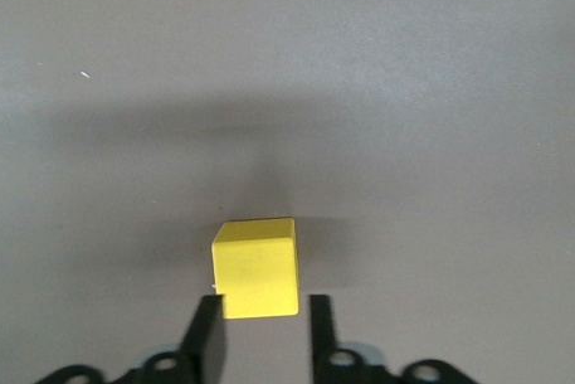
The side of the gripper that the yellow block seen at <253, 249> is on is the left.
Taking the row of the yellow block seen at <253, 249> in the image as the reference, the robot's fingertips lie below it.
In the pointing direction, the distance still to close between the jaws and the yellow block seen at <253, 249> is 0.127 m.
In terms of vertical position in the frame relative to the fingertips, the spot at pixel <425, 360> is further down.
